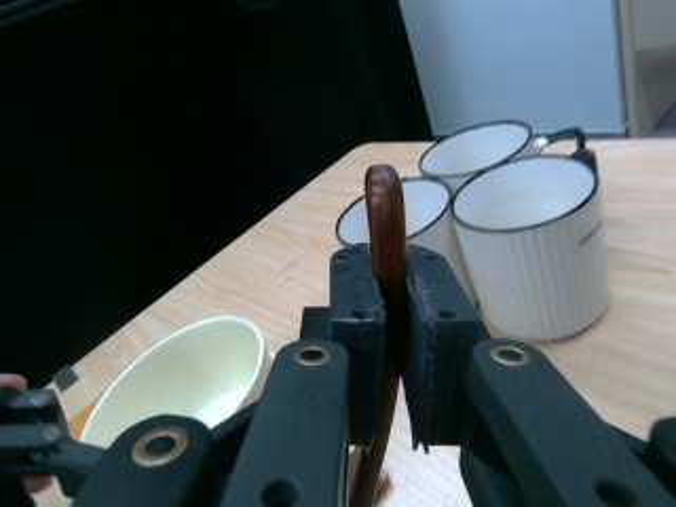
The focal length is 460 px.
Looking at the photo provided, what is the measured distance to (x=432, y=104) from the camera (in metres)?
1.892

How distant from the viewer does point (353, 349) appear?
0.253ft

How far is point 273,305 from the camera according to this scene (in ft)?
1.529

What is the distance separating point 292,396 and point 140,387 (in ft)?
0.932

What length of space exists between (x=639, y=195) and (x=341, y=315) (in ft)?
1.303

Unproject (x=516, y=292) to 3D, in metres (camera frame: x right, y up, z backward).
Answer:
(0.110, -0.024, -0.279)

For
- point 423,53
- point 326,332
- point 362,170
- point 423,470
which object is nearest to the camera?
point 326,332

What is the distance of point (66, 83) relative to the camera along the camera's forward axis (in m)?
1.133

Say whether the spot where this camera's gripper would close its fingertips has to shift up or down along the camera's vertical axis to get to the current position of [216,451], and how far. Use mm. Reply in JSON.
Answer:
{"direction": "down", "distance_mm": 19}

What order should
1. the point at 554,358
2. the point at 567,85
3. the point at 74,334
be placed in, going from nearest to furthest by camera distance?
the point at 554,358 → the point at 74,334 → the point at 567,85

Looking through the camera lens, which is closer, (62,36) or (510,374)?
(510,374)

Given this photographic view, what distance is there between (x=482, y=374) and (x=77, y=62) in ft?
4.449

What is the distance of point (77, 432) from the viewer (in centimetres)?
42.5

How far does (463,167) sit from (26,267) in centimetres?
116.1

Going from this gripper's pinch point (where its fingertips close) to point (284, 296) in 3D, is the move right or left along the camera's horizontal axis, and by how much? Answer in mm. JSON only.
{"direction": "left", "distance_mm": 65}

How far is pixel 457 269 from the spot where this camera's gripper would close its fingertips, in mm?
214

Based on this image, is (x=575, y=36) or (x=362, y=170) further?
(x=575, y=36)

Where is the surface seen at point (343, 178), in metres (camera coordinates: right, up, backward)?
(0.008, 0.108, -0.662)

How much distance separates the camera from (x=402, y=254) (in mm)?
91

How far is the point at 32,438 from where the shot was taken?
0.178 metres

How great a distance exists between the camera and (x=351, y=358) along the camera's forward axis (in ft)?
0.254

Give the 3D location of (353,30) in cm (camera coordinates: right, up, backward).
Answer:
(5.4, 73.8, -151.3)

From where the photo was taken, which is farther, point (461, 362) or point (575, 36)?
point (575, 36)

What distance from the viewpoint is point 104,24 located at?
117.0 cm

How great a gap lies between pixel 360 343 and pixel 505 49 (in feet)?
5.637

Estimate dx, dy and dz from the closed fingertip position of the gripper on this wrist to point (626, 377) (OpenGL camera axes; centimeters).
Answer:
(15.5, -6.4, -14.6)

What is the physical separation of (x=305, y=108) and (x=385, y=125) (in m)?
0.299
